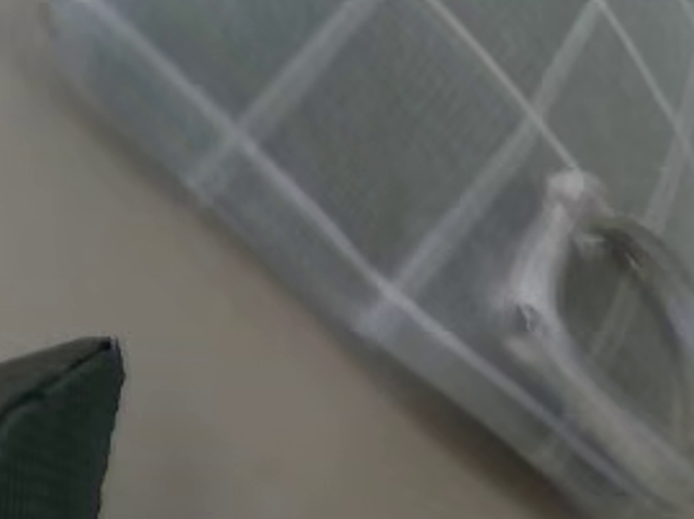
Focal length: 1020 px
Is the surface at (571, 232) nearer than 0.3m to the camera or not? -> Yep.
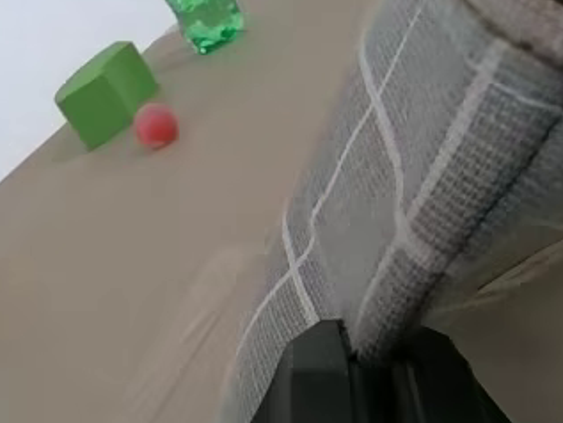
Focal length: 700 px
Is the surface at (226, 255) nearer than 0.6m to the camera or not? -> Yep.
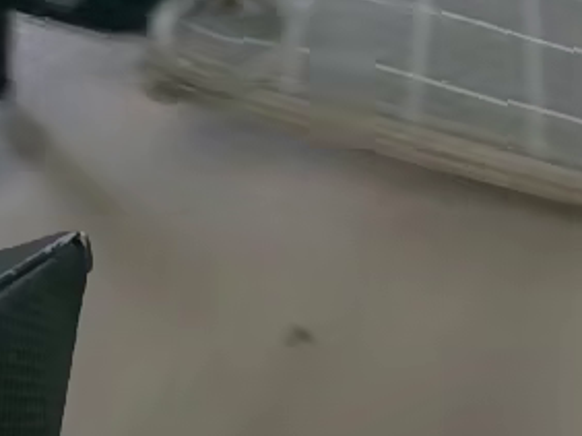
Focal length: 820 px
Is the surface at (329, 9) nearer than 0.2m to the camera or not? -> Nope.
